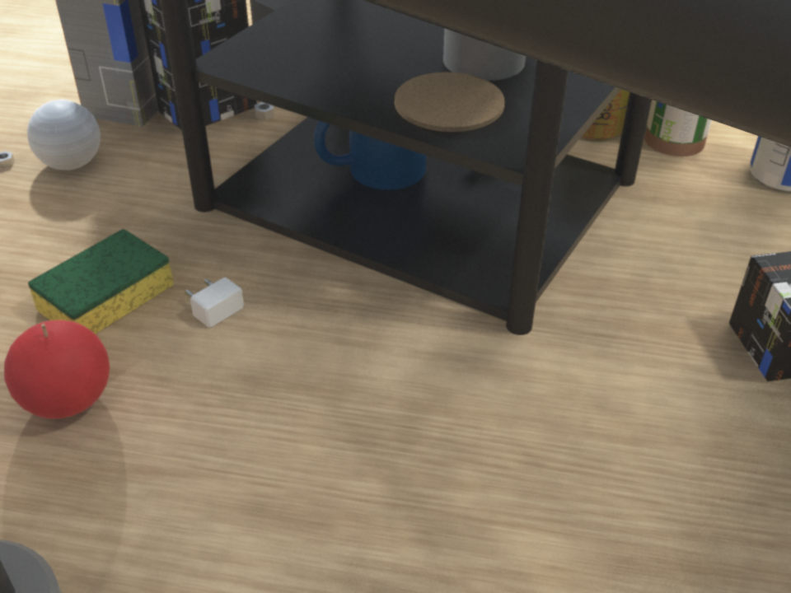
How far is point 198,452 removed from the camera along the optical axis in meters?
0.650

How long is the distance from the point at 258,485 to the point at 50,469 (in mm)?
144

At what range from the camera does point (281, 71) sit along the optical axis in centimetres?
77.1

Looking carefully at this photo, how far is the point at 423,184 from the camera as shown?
0.880 meters

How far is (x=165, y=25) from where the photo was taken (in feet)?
2.444

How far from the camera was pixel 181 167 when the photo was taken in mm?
918

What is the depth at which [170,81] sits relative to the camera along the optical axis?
3.078ft

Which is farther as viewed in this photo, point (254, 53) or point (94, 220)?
point (94, 220)

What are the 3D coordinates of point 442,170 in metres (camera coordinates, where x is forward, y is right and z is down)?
(0.898, 0.046, -0.121)

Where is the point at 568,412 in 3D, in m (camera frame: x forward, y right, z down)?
(0.680, 0.127, 0.085)

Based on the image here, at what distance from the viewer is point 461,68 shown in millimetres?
762

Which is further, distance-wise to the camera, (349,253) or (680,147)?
(680,147)

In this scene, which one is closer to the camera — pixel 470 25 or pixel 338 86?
pixel 470 25

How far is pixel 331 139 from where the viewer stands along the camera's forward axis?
3.082 ft

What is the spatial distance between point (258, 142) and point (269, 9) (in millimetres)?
214

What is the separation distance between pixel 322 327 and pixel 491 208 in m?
0.209

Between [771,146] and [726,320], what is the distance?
21.5 cm
